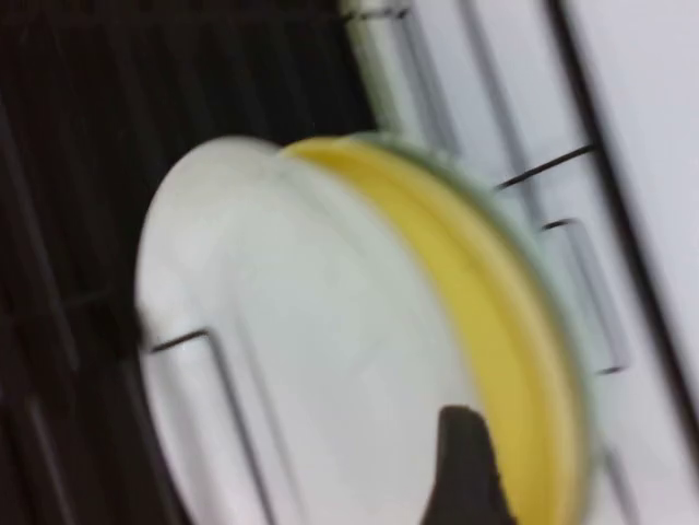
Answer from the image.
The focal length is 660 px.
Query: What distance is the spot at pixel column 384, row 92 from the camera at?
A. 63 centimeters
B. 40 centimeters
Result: B
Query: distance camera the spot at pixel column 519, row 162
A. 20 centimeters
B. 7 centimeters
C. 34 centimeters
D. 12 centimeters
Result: C
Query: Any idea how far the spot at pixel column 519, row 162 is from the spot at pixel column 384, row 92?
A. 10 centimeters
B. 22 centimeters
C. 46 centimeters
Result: A
